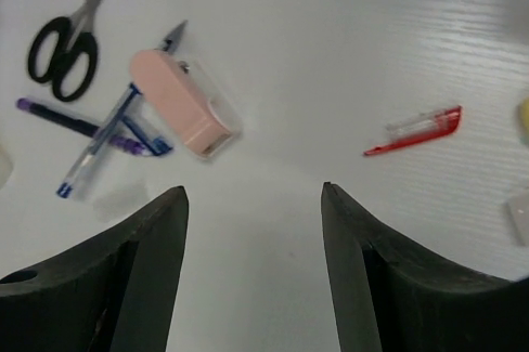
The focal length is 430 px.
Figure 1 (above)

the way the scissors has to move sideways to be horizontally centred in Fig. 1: right.
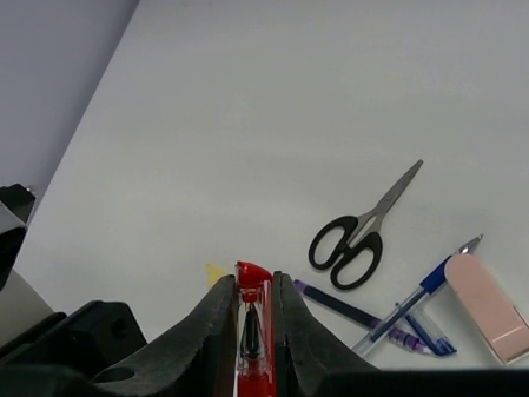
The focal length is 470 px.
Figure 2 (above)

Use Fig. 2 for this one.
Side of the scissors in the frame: right.
